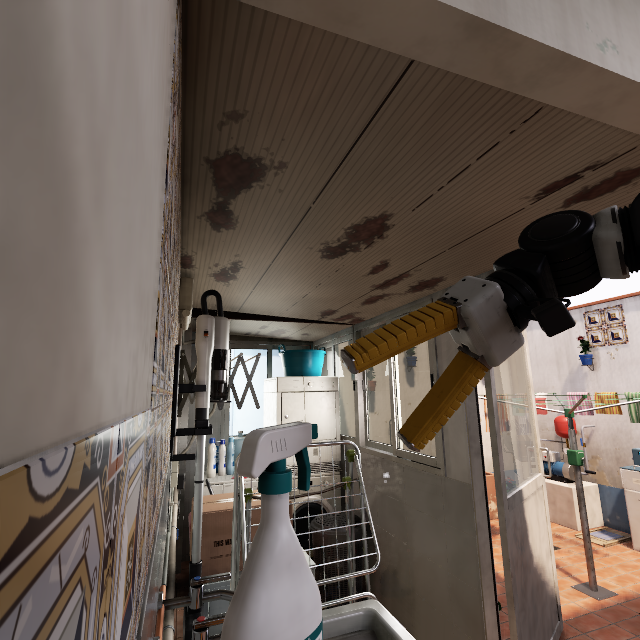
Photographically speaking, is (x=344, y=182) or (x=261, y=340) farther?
(x=261, y=340)

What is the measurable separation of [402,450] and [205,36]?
2.46 meters

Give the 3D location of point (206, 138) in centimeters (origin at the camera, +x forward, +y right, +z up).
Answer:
(98.6, -29.8, 47.7)

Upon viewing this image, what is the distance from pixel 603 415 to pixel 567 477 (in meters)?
0.83

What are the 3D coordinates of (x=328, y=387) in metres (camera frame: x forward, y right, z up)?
(3.475, 0.079, -0.625)

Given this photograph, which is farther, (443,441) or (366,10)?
(443,441)

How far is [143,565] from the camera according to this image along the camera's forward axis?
1.387 feet

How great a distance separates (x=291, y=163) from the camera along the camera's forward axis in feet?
3.54

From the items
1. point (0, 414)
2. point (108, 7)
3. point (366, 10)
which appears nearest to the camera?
point (0, 414)

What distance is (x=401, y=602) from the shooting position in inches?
97.61

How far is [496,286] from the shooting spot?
366mm

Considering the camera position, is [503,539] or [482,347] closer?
[482,347]

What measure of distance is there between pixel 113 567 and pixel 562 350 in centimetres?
561.8

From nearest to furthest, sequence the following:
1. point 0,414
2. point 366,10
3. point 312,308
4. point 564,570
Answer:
1. point 0,414
2. point 366,10
3. point 312,308
4. point 564,570

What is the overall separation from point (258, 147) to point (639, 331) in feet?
15.40

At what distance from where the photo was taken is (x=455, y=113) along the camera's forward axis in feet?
2.88

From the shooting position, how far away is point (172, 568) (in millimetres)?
1801

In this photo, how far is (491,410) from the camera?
2036 millimetres

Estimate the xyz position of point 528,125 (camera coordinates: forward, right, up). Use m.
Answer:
(0.907, 0.504, 0.470)

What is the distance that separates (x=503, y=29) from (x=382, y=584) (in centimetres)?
318.1

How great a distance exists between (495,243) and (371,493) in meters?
2.18

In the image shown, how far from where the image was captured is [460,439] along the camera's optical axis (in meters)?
2.04

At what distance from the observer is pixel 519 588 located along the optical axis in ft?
6.42
